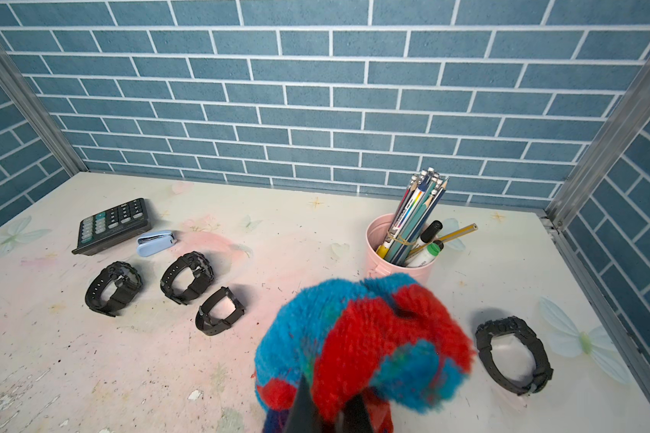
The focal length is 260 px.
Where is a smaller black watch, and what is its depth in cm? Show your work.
Position in the image: (211, 324)
Edges: (205, 300), (231, 326)
Apparent size = √((231 - 205)² + (326 - 300)²) = 37 px
Real size ≈ 5.8 cm
Depth = focal length × real size / apparent size = 260 × 5.8 / 37 = 40.8 cm
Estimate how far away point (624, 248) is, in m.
0.434
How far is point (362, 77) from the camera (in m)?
0.472
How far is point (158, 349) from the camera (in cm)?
36.4
